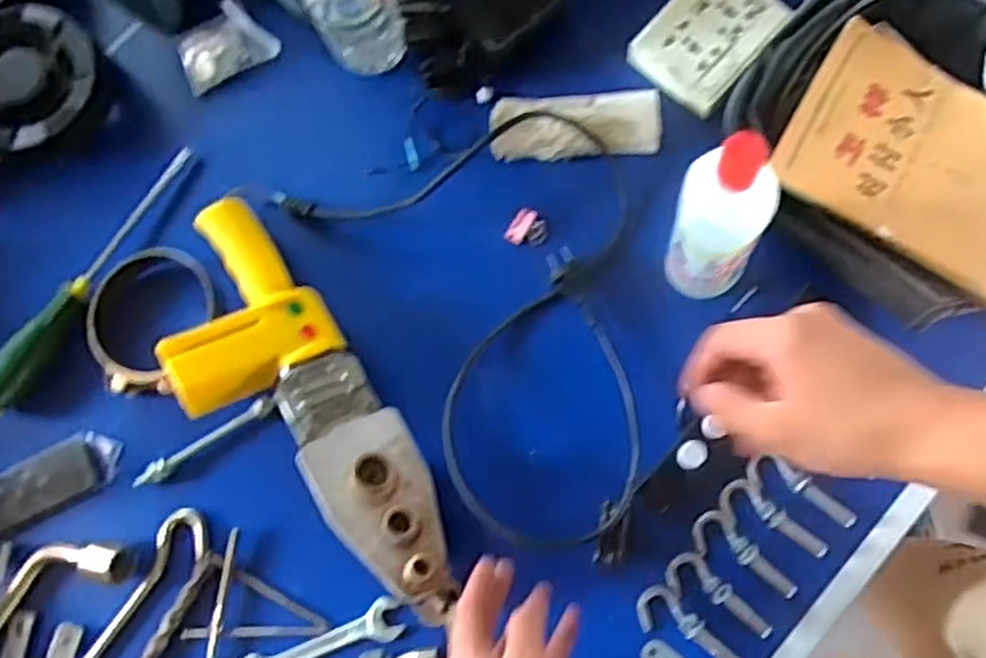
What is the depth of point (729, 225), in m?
0.510
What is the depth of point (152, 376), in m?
0.608
